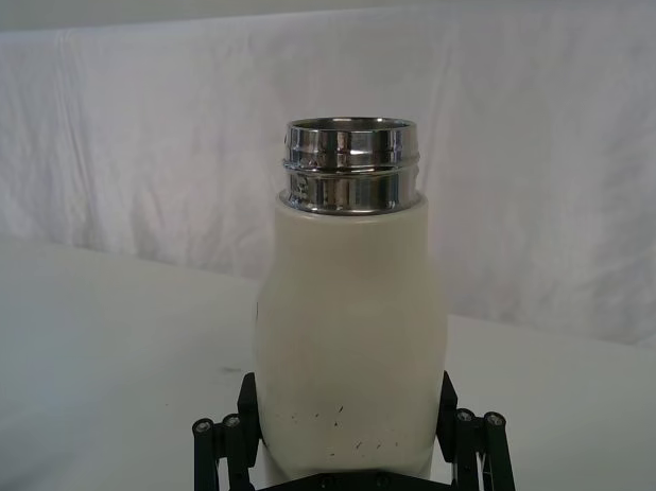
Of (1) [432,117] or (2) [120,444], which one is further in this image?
(1) [432,117]

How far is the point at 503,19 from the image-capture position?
0.396 meters

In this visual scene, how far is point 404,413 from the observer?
137 millimetres

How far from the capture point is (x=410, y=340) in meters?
0.133

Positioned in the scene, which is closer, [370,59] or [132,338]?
[132,338]

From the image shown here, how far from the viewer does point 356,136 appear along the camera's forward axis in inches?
4.55

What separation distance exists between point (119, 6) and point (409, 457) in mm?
983

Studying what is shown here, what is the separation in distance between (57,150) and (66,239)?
0.159 meters

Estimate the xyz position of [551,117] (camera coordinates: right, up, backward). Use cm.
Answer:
(22.0, 12.7, -40.9)

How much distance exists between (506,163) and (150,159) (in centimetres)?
47.8

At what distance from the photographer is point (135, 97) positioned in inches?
22.79

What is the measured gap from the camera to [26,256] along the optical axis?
0.614 metres

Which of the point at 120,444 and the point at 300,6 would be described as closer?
the point at 120,444

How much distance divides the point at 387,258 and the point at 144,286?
0.466 m

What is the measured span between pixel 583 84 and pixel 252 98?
35.7cm

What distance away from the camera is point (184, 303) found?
477mm

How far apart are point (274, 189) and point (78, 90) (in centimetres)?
34.1

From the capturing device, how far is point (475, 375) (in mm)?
356

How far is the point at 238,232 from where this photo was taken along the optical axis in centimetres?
59.6

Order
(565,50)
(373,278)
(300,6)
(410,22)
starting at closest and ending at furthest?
(373,278)
(565,50)
(410,22)
(300,6)

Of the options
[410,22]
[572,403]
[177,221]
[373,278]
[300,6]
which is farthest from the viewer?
[300,6]

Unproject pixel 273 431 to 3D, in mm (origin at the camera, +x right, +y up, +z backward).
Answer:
(-19, -65, -145)

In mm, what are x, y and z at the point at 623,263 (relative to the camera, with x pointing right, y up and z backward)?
(310, -19, -433)
